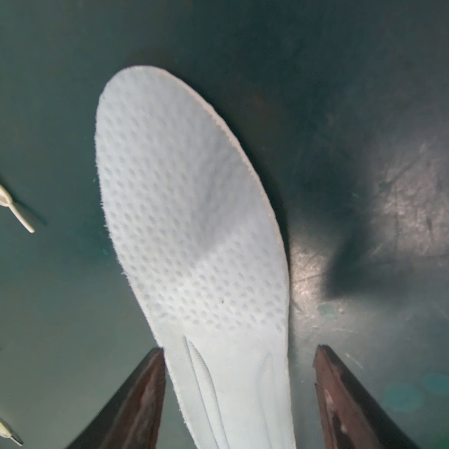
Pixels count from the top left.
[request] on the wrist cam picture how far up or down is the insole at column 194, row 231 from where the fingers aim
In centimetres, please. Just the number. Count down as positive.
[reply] -3.4
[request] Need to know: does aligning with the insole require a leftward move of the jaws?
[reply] Yes
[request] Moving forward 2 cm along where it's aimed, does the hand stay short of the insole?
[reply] Yes
